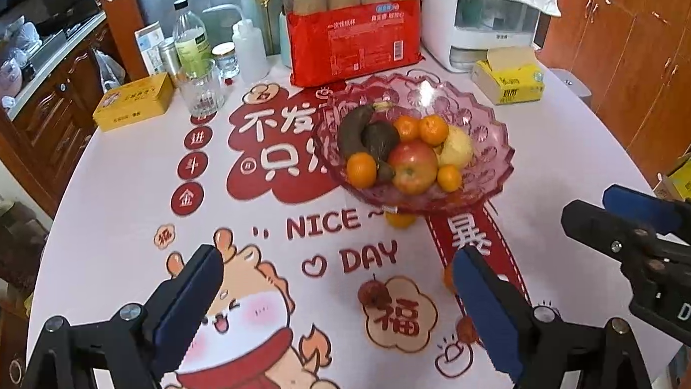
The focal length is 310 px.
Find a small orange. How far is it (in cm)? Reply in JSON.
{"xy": [361, 168], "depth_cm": 33.0}
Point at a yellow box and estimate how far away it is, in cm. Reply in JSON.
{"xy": [137, 100], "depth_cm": 52.2}
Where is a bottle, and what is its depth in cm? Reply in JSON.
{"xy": [193, 47], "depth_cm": 54.2}
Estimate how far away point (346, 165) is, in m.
0.369
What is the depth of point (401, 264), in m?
0.336
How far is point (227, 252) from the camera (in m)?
0.352
